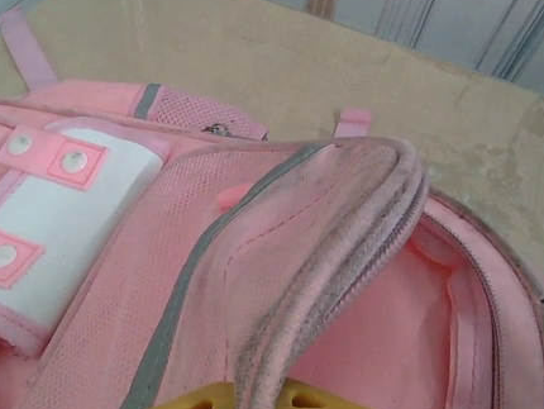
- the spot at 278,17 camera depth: 52.4 centimeters.
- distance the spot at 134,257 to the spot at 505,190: 32.8 centimeters.
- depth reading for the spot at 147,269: 20.0 centimeters.
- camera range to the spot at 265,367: 7.3 centimeters.
